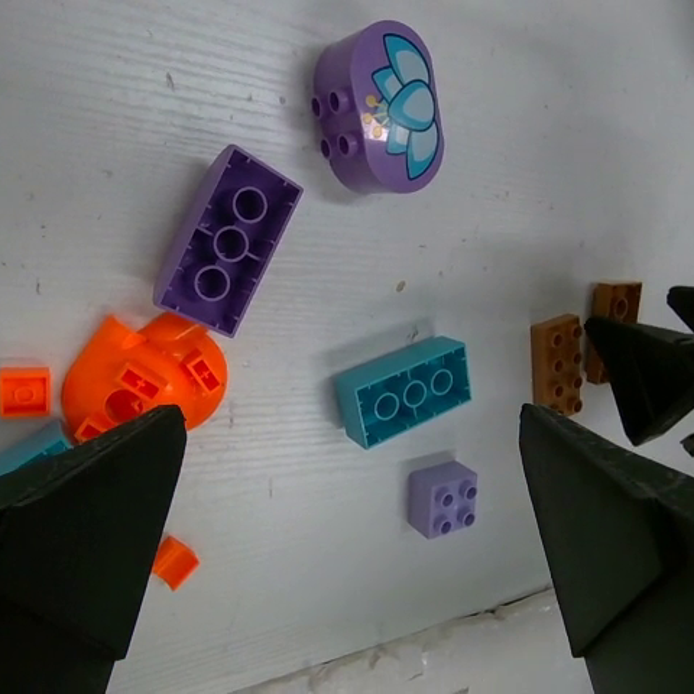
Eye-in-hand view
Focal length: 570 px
Can you estimate how wide the oblong teal plastic brick seen at (402, 389) actually is?

3.6 cm

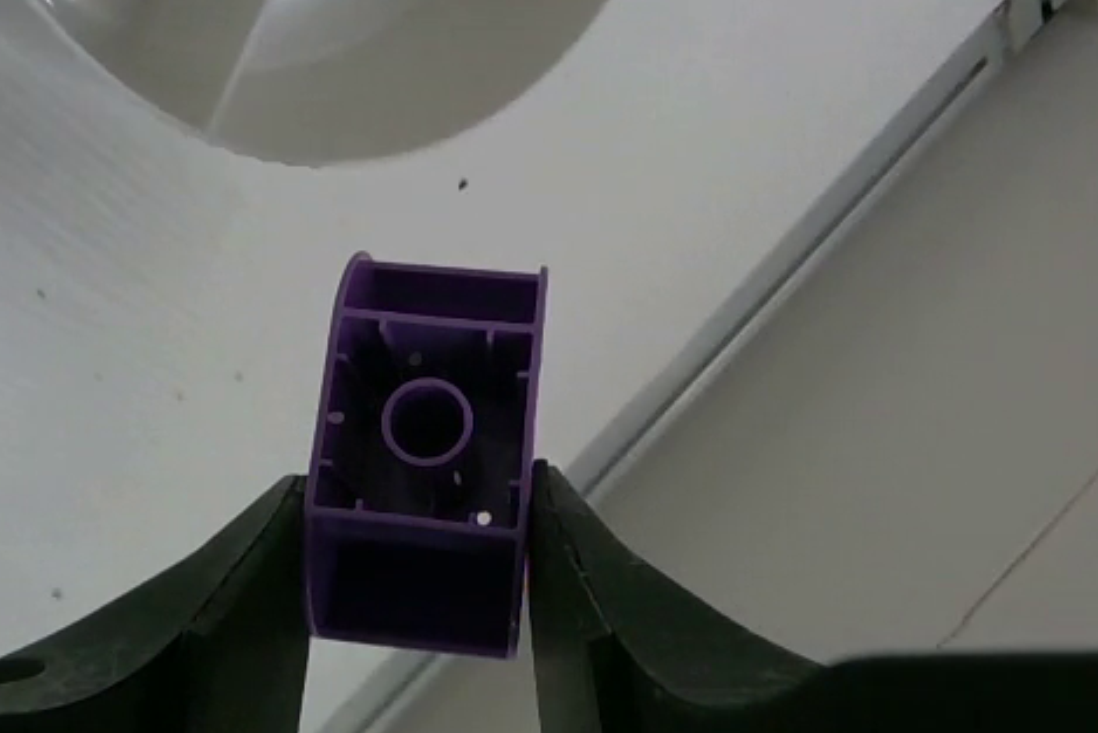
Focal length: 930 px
Can you estimate how wide the purple brick actually is?

3.2 cm

